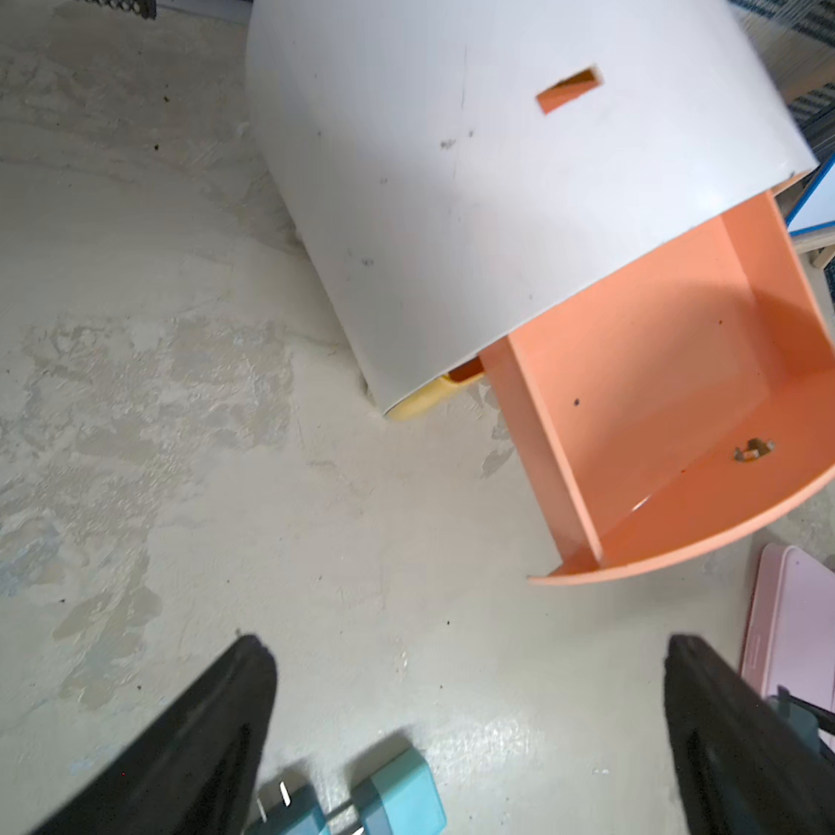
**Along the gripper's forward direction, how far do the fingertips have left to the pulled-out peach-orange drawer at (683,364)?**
16.1cm.

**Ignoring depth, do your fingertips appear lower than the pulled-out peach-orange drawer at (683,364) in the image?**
Yes.

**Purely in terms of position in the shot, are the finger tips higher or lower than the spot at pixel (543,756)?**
Higher.

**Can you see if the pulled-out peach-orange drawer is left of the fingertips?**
No.

